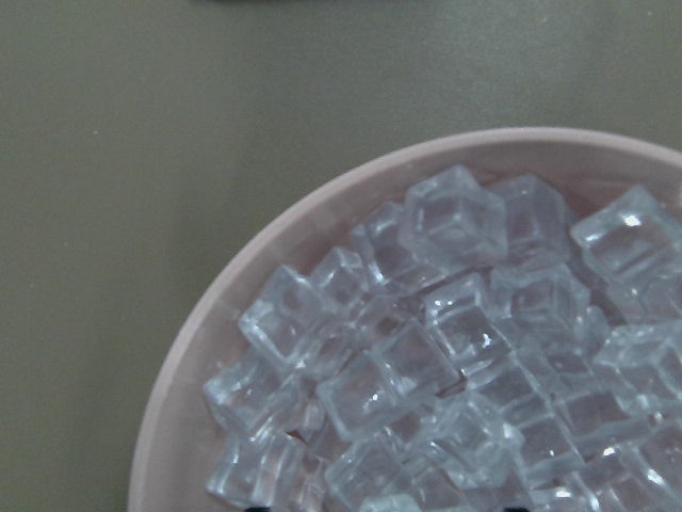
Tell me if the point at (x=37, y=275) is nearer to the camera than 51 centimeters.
Yes.

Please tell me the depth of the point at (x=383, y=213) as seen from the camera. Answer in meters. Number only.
0.148

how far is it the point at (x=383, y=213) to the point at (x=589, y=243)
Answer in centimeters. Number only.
6.1

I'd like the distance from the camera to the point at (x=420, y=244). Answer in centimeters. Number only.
14.3

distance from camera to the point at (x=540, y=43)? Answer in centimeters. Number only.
21.7

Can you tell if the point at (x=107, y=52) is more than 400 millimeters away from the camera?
No.

